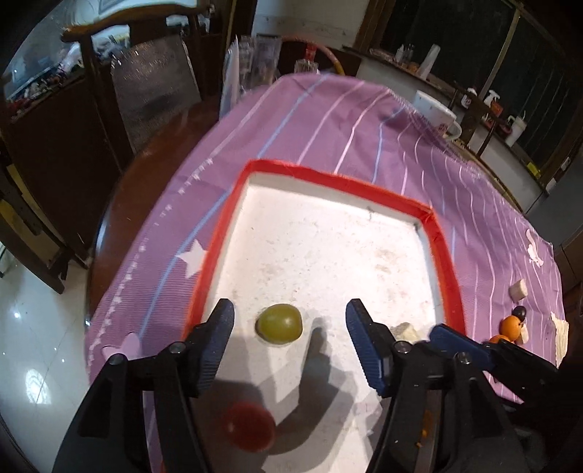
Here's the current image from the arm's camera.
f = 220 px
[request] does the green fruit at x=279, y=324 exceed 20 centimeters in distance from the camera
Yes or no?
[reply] No
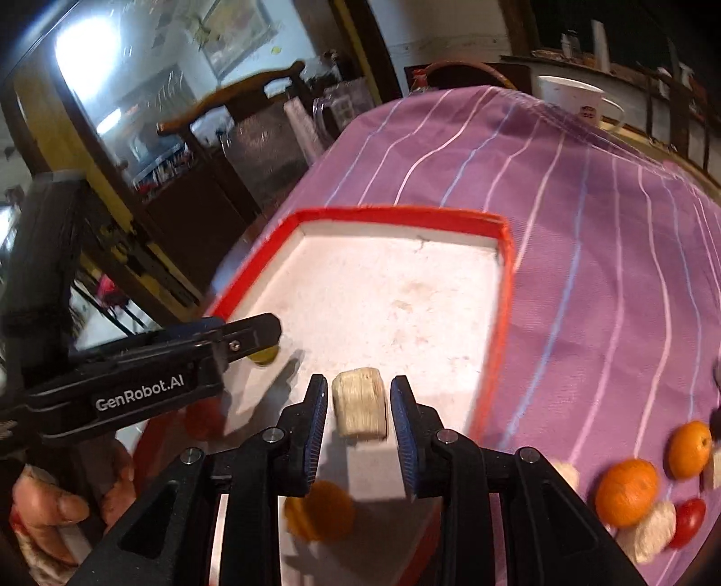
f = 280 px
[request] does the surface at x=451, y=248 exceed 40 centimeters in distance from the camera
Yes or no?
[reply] No
